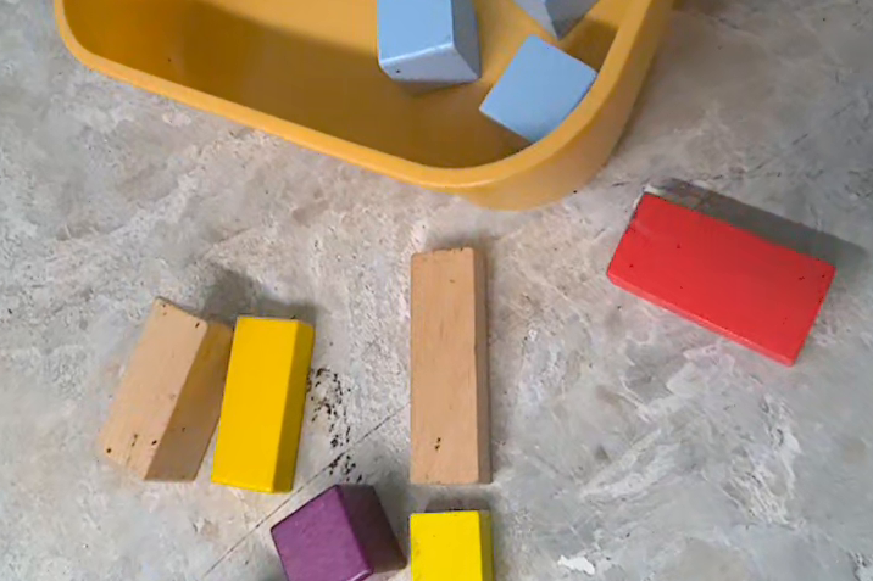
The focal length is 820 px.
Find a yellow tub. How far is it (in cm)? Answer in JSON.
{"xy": [213, 3], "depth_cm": 37.9}
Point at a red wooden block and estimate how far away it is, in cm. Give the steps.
Position in the image: (733, 281)
Edges: (698, 323), (742, 229)
Size in the image = sqrt((742 - 698)^2 + (323 - 229)^2) = 104 px
True size: about 3.0 cm
Distance = focal length * true size / size in the image = 820 * 3.0 / 104 = 23.7 cm
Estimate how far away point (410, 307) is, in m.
0.30
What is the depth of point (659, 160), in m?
0.28
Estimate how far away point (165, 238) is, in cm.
35.9
